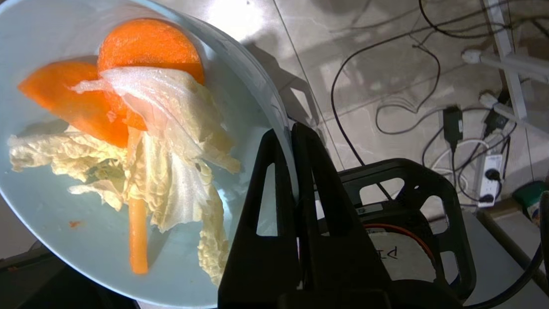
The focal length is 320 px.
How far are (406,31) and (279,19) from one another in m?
0.379

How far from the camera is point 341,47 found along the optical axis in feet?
3.209

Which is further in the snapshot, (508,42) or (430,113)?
(430,113)

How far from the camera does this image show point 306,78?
1.021 meters

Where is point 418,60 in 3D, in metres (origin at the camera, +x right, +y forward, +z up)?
(0.445, 0.992, 0.290)

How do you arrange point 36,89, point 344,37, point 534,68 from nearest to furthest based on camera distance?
point 36,89
point 534,68
point 344,37

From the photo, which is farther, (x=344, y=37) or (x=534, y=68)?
(x=344, y=37)

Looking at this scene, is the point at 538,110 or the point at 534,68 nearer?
the point at 534,68

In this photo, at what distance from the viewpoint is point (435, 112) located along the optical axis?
106.8cm

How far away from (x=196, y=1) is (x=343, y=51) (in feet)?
1.528

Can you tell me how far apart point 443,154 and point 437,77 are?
0.285m

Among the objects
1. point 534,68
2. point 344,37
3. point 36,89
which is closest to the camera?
point 36,89

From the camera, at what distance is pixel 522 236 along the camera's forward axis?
3.597 ft

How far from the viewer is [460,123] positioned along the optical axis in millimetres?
1062

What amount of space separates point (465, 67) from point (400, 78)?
195 mm

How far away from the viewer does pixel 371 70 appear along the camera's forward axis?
1007 millimetres

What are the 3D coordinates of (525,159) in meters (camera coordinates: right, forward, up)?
(0.888, 1.148, -0.016)

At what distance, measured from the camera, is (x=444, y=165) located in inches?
45.68

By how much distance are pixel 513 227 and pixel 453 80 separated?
0.567m

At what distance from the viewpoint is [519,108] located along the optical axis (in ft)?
3.049

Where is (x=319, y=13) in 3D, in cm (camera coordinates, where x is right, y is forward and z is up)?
(13.2, 93.4, 41.6)

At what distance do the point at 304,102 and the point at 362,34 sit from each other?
0.269m

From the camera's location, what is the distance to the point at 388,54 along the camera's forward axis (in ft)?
3.228
